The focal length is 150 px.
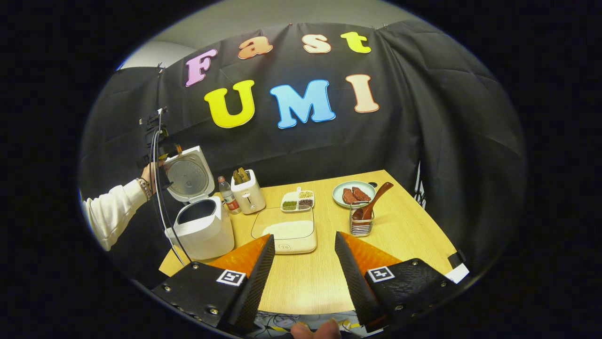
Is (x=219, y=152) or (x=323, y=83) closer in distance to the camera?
(x=323, y=83)

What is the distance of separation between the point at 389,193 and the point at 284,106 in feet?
2.485

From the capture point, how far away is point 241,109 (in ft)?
2.498

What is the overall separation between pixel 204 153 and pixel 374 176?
1050 mm

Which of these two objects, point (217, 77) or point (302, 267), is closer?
point (302, 267)

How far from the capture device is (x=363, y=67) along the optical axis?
26.45 inches

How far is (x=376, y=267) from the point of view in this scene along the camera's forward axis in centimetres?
7.3

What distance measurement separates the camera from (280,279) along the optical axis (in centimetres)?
33.6

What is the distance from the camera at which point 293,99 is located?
77.1 cm

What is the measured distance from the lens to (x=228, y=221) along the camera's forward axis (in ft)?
1.736

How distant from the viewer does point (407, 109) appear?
0.703m

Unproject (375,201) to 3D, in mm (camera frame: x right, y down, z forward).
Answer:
(227, 102, 420)

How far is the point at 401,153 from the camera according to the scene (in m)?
0.812

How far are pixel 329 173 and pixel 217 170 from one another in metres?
0.745

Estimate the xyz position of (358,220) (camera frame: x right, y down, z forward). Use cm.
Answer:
(17.9, 17.2, 43.1)

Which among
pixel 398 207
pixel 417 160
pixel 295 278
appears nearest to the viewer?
pixel 295 278

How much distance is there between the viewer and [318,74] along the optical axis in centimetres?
70.8

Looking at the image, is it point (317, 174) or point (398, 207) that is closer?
point (398, 207)

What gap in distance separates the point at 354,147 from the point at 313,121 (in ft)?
1.027

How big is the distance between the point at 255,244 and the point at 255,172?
0.849 m

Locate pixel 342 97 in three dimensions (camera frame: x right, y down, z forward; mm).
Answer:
(242, -505, 769)

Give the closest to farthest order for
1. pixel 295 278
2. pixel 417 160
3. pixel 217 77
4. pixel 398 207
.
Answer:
pixel 295 278 < pixel 398 207 < pixel 217 77 < pixel 417 160

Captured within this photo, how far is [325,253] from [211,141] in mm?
913
